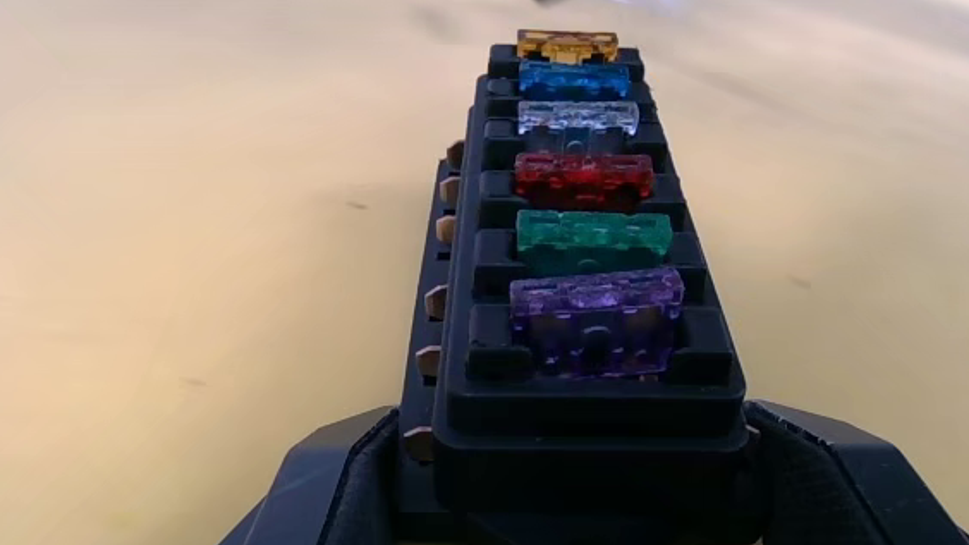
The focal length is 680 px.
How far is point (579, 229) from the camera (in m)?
0.100
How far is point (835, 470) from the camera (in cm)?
7.2
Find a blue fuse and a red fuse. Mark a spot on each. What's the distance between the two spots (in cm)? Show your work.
Blue fuse: pixel (545, 81), depth ≈ 13.7 cm
Red fuse: pixel (555, 181), depth ≈ 11.2 cm
Gap in the image plane ≈ 2.7 cm
Depth gap = 13.7 - 11.2 = 2.5 cm
Total distance = √(gap in the image plane² + depth gap²) = √(2.7² + 2.5²) = 3.7 cm
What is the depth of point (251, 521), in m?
0.066
